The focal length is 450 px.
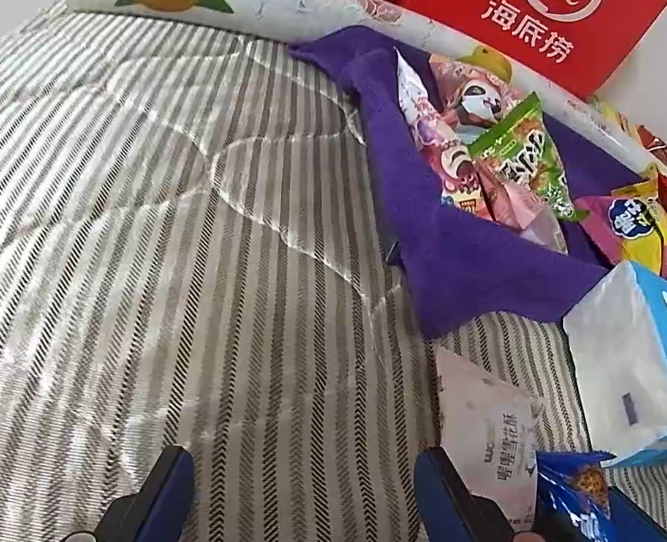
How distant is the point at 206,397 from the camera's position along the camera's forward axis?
133 mm

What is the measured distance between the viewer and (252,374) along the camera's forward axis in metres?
0.144

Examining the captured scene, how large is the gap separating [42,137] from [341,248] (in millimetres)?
153

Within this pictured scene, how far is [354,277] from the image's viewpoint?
0.622 ft

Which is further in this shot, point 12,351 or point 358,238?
point 358,238

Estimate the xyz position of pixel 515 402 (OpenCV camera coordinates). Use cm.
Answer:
(6.9, 4.7, 15.3)

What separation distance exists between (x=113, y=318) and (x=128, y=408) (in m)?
0.033

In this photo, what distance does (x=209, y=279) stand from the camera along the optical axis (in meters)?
0.160

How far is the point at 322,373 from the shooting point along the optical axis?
154mm

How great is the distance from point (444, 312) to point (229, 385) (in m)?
0.093

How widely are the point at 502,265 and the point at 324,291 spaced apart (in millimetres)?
78

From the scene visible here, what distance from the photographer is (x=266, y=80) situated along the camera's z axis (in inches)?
10.70

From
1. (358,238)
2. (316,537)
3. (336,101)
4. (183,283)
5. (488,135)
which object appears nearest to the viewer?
(316,537)

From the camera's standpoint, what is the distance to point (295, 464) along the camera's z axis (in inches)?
5.12

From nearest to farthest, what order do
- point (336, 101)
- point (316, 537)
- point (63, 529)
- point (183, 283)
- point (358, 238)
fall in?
point (63, 529) → point (316, 537) → point (183, 283) → point (358, 238) → point (336, 101)

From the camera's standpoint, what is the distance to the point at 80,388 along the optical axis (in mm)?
118

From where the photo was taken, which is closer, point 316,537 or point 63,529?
point 63,529

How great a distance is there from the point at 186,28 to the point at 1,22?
1.098 feet

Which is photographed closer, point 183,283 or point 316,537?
point 316,537

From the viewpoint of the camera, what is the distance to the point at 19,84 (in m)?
0.197

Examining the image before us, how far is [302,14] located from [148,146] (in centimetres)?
17.0

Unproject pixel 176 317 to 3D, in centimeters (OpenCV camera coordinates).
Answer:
(-5.3, 1.5, 14.6)

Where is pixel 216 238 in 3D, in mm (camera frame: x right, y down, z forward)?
(-46, -14, 175)
